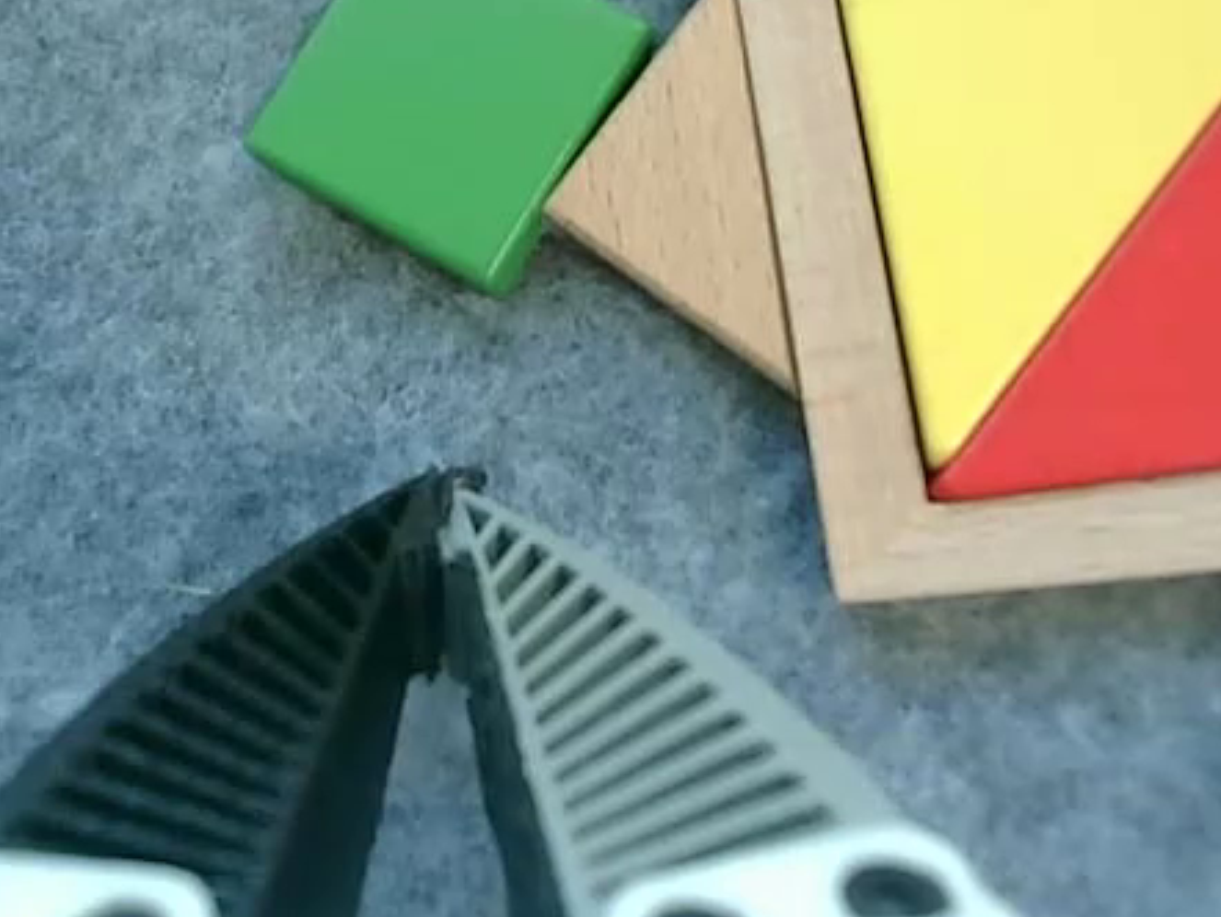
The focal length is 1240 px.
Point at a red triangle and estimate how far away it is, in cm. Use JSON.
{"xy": [1203, 352], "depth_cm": 11.9}
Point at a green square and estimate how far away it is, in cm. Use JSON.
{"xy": [459, 73], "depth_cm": 14.5}
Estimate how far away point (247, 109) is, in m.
0.16
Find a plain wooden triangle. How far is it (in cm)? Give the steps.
Location: (661, 197)
Edge pixels: (548, 212), (763, 177)
Apparent size = sqrt((763 - 548)^2 + (212 - 177)^2) = 218 px
True size: about 2.4 cm
Distance from the camera = focal length * true size / apparent size = 1240 * 2.4 / 218 = 13.7 cm
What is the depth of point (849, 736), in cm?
13.3
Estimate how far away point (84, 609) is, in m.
0.16
